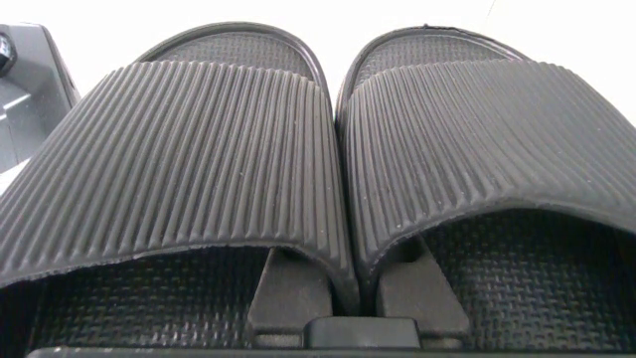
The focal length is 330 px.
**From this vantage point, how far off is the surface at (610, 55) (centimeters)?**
32.2 cm

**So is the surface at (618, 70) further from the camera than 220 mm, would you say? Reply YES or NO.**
YES

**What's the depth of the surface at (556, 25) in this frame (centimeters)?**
34.5 cm

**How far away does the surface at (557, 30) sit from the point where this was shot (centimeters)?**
34.3 cm

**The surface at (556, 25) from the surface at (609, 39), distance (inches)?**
2.0 in

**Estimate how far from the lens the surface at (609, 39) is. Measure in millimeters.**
328 mm

